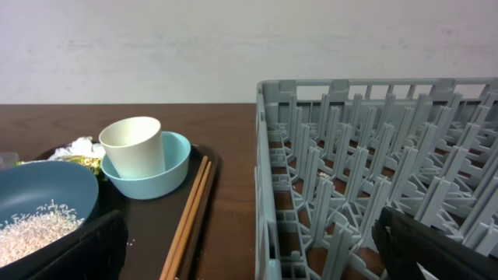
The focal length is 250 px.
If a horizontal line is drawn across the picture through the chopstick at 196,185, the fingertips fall below it.
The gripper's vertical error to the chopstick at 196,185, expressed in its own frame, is 137 millimeters down.
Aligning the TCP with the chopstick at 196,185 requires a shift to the left.
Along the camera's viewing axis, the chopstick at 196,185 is 356 millimeters out.
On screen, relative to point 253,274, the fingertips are higher.
